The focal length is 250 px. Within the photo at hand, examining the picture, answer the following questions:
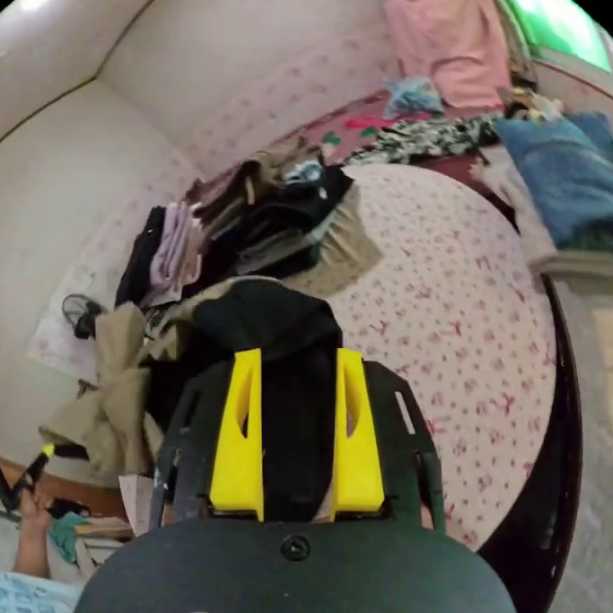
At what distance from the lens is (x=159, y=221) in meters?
0.700

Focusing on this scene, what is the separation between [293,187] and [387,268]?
0.749 ft

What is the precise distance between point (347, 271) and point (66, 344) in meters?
2.178

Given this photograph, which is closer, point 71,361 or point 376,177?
point 376,177

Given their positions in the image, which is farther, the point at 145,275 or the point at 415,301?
the point at 145,275

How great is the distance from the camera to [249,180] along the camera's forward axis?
44.4cm

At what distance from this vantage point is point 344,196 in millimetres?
685

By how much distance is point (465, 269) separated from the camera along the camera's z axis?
1.243 ft

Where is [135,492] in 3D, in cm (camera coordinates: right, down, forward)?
(-48.1, 49.8, 46.5)

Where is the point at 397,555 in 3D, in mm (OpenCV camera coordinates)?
(21, 51, 34)

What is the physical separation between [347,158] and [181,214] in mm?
716

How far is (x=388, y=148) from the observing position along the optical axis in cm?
89.4

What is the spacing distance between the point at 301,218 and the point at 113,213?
91.95 inches

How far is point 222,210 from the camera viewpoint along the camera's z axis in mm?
488

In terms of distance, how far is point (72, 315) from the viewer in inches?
49.84

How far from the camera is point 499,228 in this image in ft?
1.265

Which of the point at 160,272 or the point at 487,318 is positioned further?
the point at 160,272
